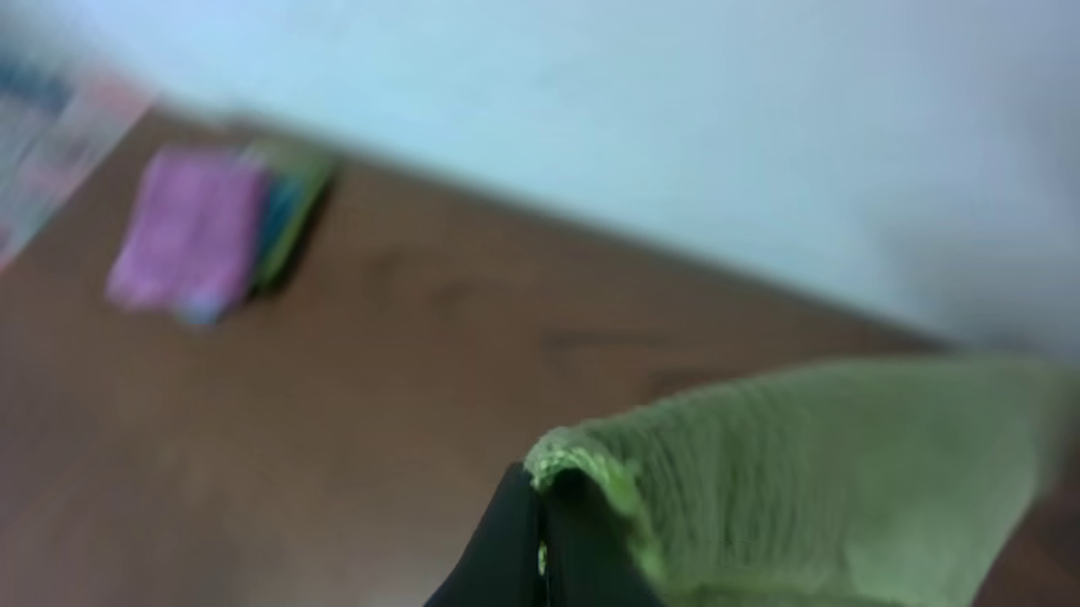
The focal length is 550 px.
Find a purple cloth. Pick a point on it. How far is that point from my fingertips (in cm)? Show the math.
Where the fingertips would meet: pixel (533, 502), depth ≈ 9.5 cm
Purple cloth: pixel (186, 260), depth ≈ 49.5 cm
Ahead = object depth - fingertip depth = 49.5 - 9.5 = 40.0 cm
Right of the fingertips ≈ -31.7 cm
Down from the fingertips ≈ -7.2 cm
Straight-line distance = sqrt(ahead^2 + right^2 + down^2) = sqrt(40.0^2 + (-31.7)^2 + (-7.2)^2) = 51.5 cm
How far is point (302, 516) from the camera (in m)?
0.438
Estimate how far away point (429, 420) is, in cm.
44.3
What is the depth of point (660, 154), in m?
0.381
